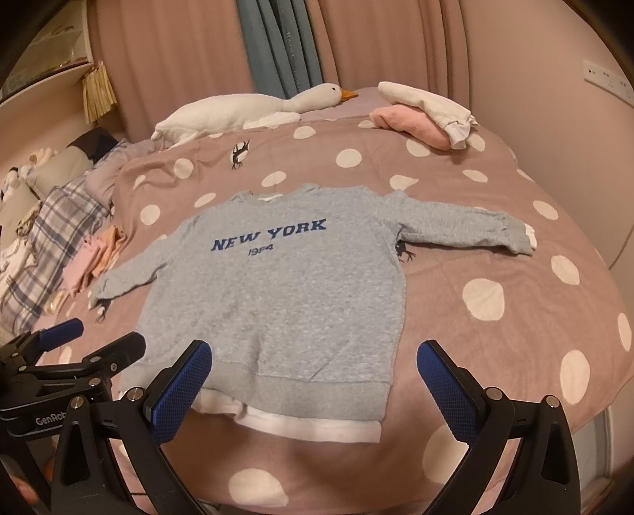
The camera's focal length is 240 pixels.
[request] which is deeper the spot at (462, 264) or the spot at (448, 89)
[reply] The spot at (448, 89)
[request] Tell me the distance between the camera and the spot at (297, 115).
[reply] 0.756 metres
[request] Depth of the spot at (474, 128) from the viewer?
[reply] 0.532 metres
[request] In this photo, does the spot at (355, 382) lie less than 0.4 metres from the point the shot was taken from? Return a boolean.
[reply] True
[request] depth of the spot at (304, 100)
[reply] 0.854 metres
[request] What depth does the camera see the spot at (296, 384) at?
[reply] 0.230 metres
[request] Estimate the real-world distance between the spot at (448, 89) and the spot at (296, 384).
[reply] 1.656 metres
